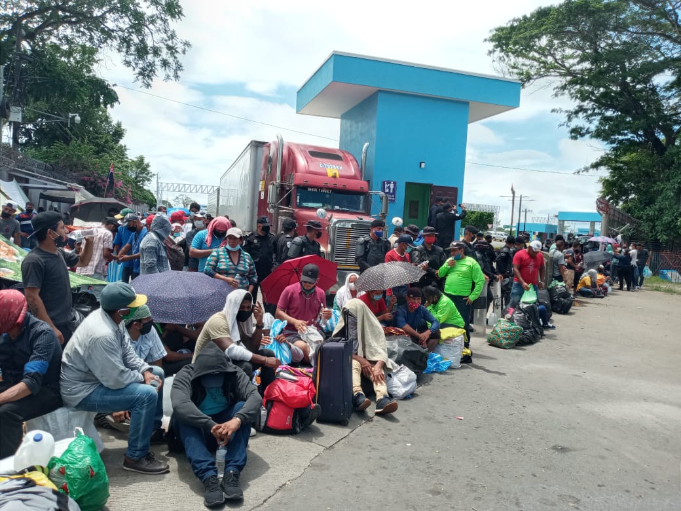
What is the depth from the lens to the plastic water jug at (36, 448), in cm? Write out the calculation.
Edges: (34, 430), (34, 466)
Real size across the line of sight ≈ 20.9 cm
Size in pixels = 466 - 430 = 36 px
Focal length ≈ 530 px
Distance = focal length * real size / size in pixels = 530 * 20.9 / 36 = 307.7 cm
